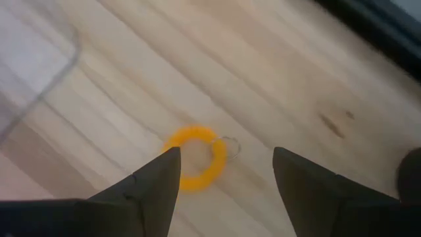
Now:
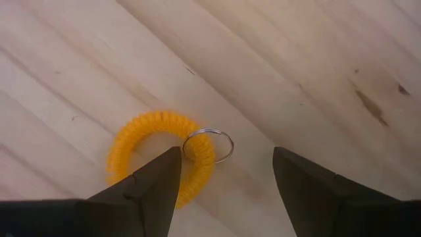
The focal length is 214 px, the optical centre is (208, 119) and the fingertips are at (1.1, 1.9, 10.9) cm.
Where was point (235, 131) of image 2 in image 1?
[242, 139]
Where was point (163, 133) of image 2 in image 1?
[195, 140]
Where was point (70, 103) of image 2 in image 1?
[137, 120]
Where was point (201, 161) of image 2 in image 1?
[219, 157]
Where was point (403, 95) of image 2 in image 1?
[350, 118]
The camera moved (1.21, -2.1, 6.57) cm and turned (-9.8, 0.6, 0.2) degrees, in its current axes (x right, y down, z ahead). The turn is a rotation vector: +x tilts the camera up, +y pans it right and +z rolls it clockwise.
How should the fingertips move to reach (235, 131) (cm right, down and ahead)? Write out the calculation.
Same point in image 1: (242, 139)
Lens distortion: small
With the camera's turn undone = (242, 139) rotated by (9.8, -0.6, -0.2) degrees = (240, 102)
Shift in y = 102 - 131 = -29 px
Pixels from centre = 102 - 119 = -17 px
Depth = (focal length * move down - pixels from centre * move ahead) / shift = (214 * (-2.1) - (-17) * 6.57) / (-29) = (-449.4 - (-111.69)) / (-29) = -337.71 / (-29) = 11.6 cm
Right of the camera = (x - centre x) * depth / focal length = (235 - 208) * 11.6 / 214 = 1.5 cm
Down from the camera = (y - centre y) * depth / focal length = (131 - 119) * 11.6 / 214 = 0.7 cm
Offset = (right, down, depth) - fingertips = (1.5, 0.7, 11.6) - (1.1, 1.9, 10.9) = (0.4, -1.2, 0.7) cm
Between the fingers? maybe
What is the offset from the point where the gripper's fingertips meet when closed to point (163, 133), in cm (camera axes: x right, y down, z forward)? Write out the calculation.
Same point in image 1: (195, 140)
Lens distortion: small
With the camera's turn undone = (195, 140) rotated by (9.8, -0.6, -0.2) degrees = (193, 103)
Shift in x = 193 - 163 = 30 px
Pixels from centre = 193 - 208 = -15 px
Depth = (focal length * move right - pixels from centre * move ahead) / shift = (214 * 1.21 - (-15) * 6.57) / 30 = (258.94 - (-98.55)) / 30 = 357.49 / 30 = 11.9 cm
Right of the camera = (x - centre x) * depth / focal length = (163 - 208) * 11.9 / 214 = -2.5 cm
Down from the camera = (y - centre y) * depth / focal length = (133 - 119) * 11.9 / 214 = 0.8 cm
Offset = (right, down, depth) - fingertips = (-2.5, 0.8, 11.9) - (1.1, 1.9, 10.9) = (-3.6, -1.1, 1.0) cm
Between the fingers? maybe
